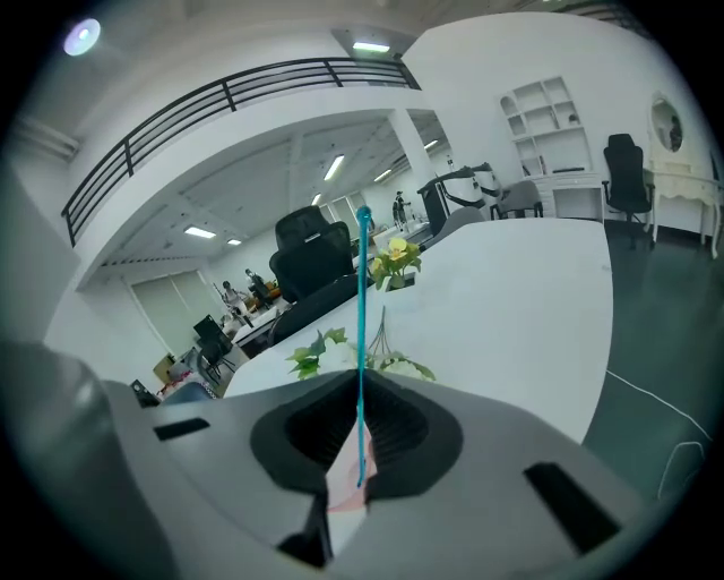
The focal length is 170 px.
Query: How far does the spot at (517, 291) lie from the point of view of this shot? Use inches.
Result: 11 in.
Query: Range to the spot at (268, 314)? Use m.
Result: 1.92 m.
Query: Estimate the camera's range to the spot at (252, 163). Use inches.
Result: 80 in.
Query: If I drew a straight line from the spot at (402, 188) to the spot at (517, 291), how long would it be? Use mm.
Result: 5988 mm.
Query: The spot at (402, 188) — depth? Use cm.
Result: 515 cm.
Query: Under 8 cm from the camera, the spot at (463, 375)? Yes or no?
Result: No.
